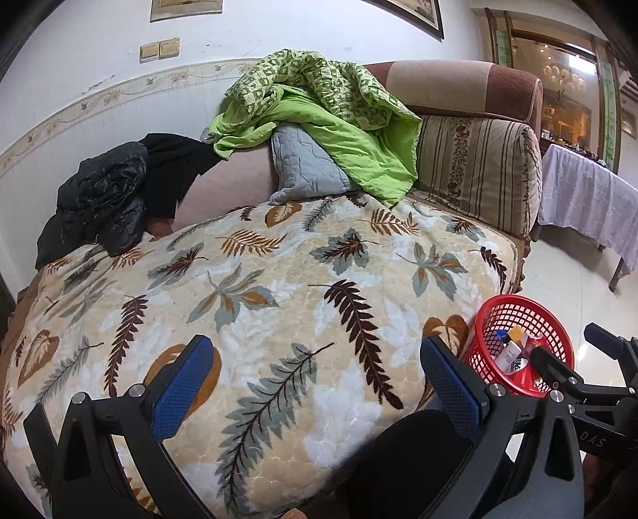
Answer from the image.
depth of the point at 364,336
~0.312 m
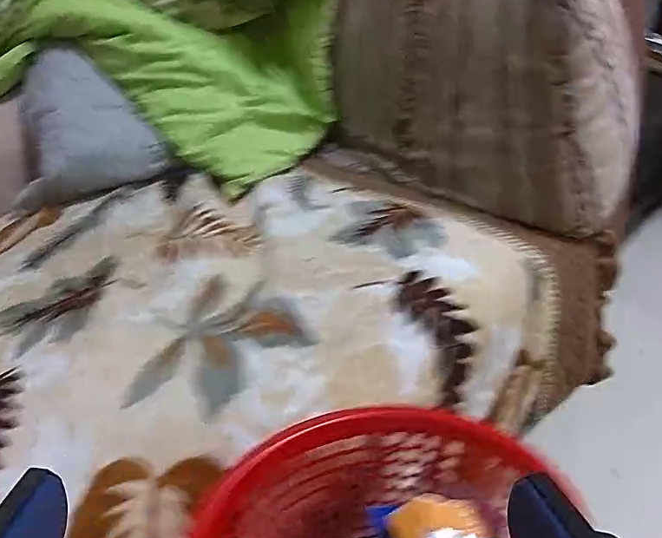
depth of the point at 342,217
~0.601 m
